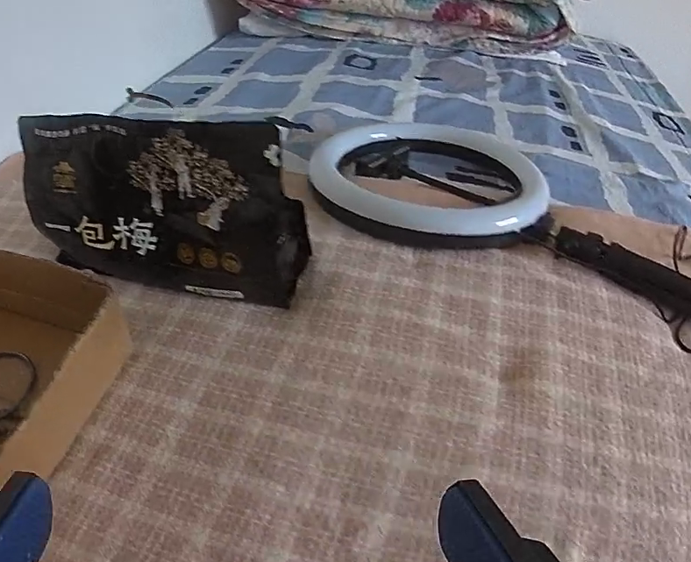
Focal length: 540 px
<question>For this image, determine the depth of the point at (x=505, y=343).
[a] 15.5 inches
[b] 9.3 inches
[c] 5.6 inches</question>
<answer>a</answer>
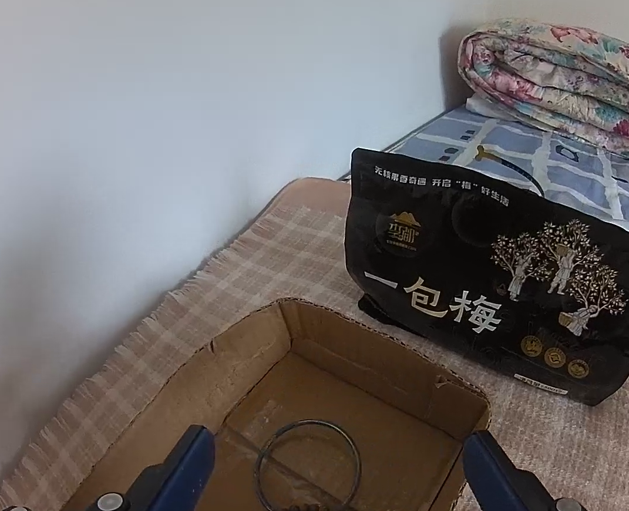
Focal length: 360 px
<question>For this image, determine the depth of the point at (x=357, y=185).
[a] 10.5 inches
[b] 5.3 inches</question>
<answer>a</answer>
